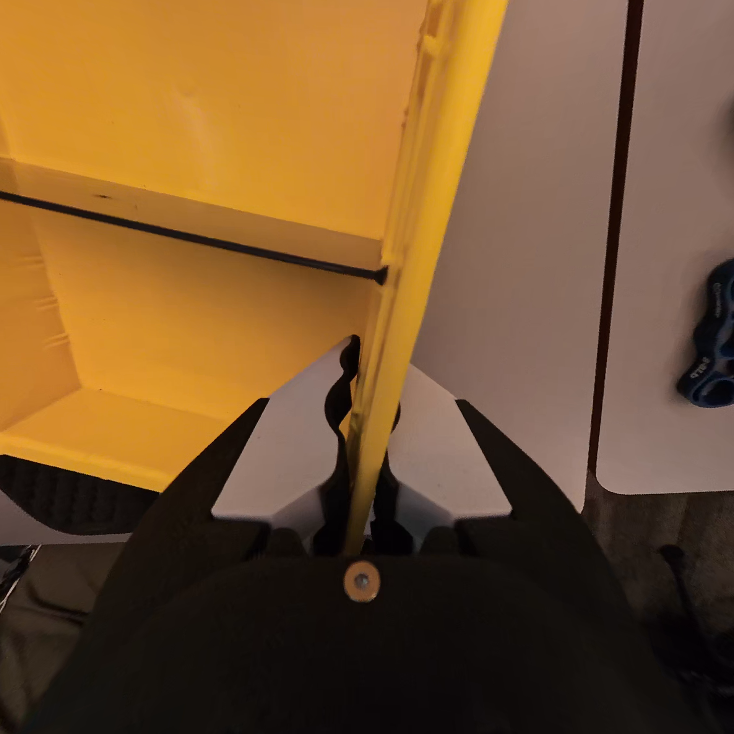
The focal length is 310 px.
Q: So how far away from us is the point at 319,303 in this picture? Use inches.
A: 6.4 inches from the camera.
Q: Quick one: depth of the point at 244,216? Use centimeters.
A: It's about 14.0 centimeters away.
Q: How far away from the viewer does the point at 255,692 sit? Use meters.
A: Around 0.040 meters.
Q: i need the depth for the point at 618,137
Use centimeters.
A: 14.0 centimeters, roughly.
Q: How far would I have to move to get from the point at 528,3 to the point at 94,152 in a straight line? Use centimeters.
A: Around 19.0 centimeters.
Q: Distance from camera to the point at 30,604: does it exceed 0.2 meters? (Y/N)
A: Y
